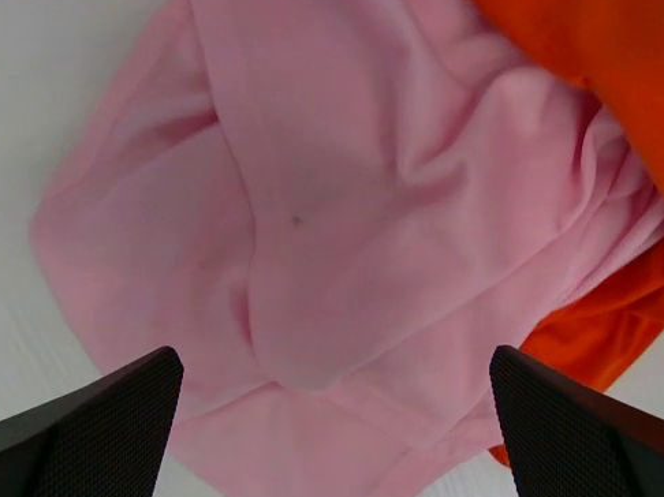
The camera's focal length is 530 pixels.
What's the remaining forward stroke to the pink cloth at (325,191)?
9.5 cm
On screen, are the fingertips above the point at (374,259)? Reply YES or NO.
NO
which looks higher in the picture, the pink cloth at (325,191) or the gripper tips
the pink cloth at (325,191)
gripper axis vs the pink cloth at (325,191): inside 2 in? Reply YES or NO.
YES
